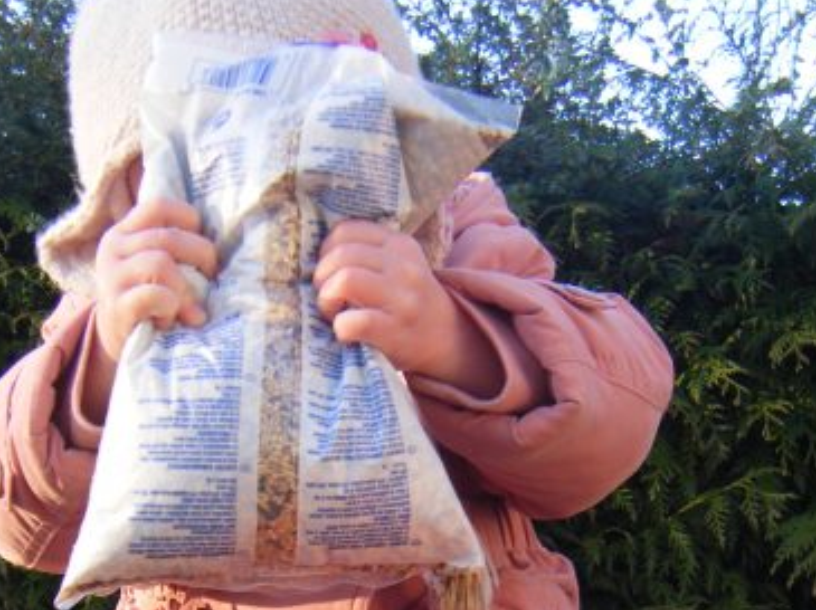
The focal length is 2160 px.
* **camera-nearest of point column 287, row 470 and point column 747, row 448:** point column 287, row 470
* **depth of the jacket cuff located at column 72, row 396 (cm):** 109.1
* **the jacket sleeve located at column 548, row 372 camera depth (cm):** 110.0
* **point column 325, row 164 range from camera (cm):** 98.6
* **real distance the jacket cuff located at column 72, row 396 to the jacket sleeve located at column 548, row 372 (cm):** 24.1
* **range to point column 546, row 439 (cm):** 109.7
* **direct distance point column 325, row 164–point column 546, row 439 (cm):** 19.5
